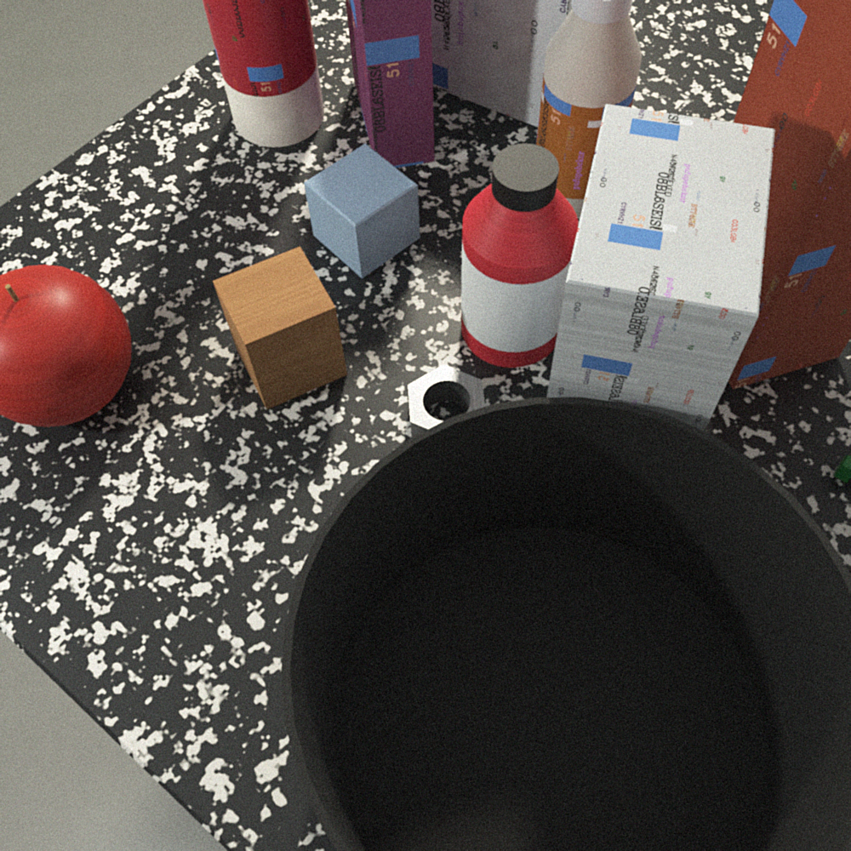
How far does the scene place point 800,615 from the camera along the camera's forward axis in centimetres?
35.6

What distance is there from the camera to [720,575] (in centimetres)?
40.5

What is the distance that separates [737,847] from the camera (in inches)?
14.91

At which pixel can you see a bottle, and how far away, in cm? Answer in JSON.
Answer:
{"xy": [516, 259], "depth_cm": 43.2}

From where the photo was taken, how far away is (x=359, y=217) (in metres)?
0.503

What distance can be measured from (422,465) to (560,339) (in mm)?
74

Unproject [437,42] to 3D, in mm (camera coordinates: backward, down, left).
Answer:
(-589, -245, -8)

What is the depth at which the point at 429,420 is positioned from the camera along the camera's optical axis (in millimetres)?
466

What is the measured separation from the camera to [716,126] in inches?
13.77

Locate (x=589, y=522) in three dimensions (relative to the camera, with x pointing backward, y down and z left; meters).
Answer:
(-0.441, 0.046, -0.078)

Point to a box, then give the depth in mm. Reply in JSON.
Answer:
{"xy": [665, 263], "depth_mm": 317}

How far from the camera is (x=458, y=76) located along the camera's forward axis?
602 millimetres

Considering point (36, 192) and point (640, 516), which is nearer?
point (640, 516)

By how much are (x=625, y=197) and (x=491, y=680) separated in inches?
8.60

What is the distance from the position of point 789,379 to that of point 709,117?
0.673 feet

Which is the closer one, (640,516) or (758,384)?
(640,516)

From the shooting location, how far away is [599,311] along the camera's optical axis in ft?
1.060

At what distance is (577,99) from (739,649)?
0.948ft

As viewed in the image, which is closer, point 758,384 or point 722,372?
point 722,372
